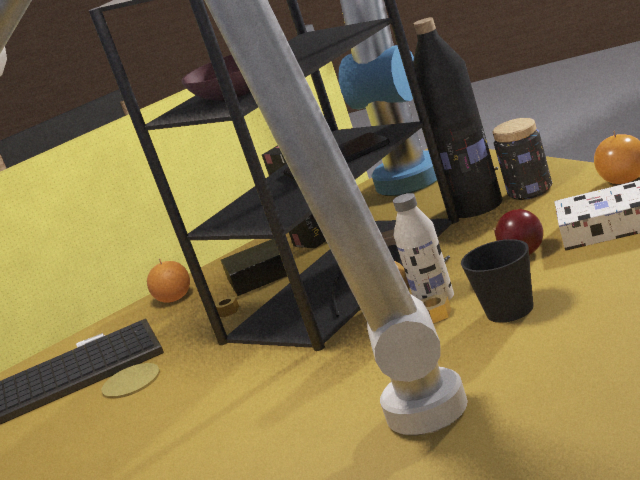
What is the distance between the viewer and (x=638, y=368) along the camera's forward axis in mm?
1235

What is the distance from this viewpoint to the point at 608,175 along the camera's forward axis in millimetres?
1694

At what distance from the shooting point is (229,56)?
1.580 metres

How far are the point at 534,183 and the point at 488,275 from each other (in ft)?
1.352

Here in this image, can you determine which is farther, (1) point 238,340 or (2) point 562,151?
(2) point 562,151

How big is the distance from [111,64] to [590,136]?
9.560 feet

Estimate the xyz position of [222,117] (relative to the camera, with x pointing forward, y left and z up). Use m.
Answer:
(1.426, 0.123, 0.154)

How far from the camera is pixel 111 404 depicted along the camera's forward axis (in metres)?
1.568

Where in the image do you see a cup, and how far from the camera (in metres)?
[501, 284], 1.397 metres

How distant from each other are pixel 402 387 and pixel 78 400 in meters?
0.571

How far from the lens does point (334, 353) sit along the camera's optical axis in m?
1.498

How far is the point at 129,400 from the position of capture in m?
1.562

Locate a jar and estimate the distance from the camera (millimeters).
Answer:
[522, 159], 1748 millimeters

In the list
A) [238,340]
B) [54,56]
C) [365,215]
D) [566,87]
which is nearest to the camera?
[365,215]

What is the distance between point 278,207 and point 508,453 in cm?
54.4

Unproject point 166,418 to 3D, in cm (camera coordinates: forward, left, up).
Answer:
(147.8, 20.0, -23.2)

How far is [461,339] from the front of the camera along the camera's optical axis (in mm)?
1423

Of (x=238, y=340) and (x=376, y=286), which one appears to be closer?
(x=376, y=286)

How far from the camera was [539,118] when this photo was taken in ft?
14.709
